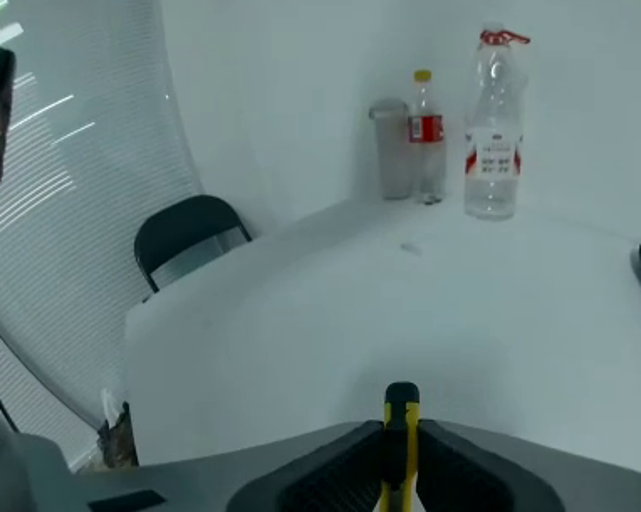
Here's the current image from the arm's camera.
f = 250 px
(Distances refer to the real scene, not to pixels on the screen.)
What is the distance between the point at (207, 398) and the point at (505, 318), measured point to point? 29.7 cm
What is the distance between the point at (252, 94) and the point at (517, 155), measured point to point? 95.7 cm
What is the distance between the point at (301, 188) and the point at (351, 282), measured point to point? 68.2 cm
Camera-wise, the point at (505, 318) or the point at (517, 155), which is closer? the point at (505, 318)
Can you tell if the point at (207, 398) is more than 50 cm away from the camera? no
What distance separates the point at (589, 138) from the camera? 21.6 cm
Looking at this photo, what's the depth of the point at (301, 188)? 93.0 cm
